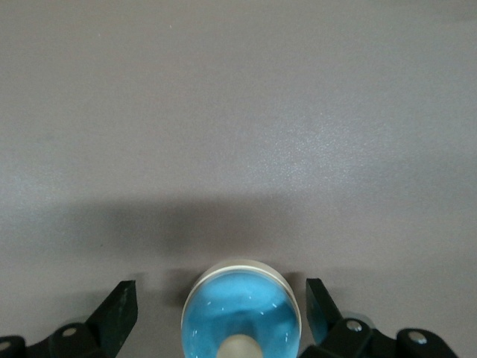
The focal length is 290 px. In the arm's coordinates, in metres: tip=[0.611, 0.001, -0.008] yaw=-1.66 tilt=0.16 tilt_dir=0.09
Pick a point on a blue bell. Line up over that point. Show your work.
Blue bell: at (241, 309)
Going straight down, the gripper lands at: (221, 285)
Gap right in the image ≈ 0.012 m
Gap up in the image ≈ 0.001 m
Image right, in the arm's axes = (cos(yaw), sin(yaw)) = (cos(-1.66), sin(-1.66)) = (-0.089, -0.996)
Image up, in the arm's axes = (-sin(yaw), cos(yaw)) = (0.996, -0.089)
Move = gap right · image right + gap up · image up = 0.012 · (-0.089, -0.996) + 0.001 · (0.996, -0.089) = (0.000, -0.012) m
Goal = tip + move = (0.611, 0.001) + (0.000, -0.012) = (0.611, -0.011) m
Distance to move = √(0.000² + (-0.012)²) = 0.012 m
Lined up to begin with (within 0.02 m)? 0.012 < 0.02, so yes
